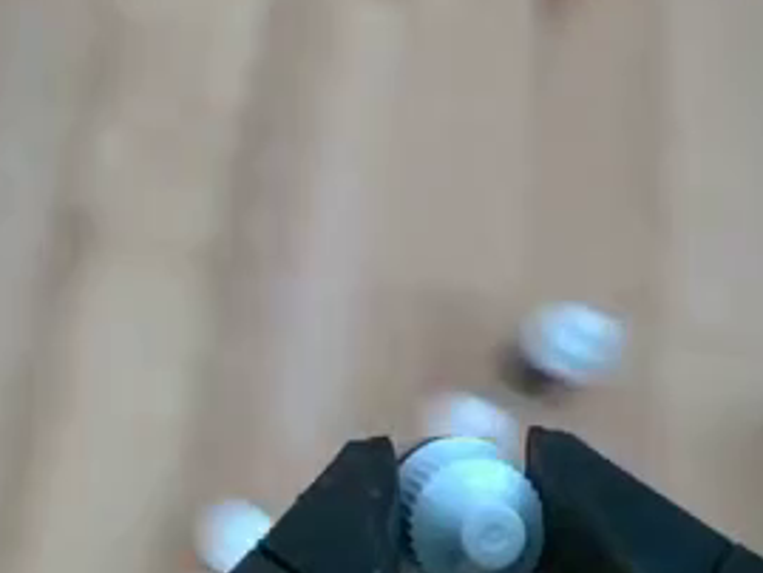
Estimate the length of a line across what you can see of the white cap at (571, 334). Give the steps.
Physical size ≈ 2.1 cm
Endpoints: (571, 304), (571, 381)
Size in pixels = 381 − 304 = 77 px
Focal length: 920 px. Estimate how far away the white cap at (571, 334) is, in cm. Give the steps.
Distance from the camera = focal length × physical size / size in pixels = 920 × 2.1 / 77 = 25.1 cm
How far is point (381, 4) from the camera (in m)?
0.316
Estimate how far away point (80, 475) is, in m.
0.256
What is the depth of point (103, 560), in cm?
25.0
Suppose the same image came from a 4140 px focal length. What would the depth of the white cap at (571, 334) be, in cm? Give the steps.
Distance from the camera = focal length × physical size / size in pixels = 4140 × 2.1 / 77 = 112.9 cm
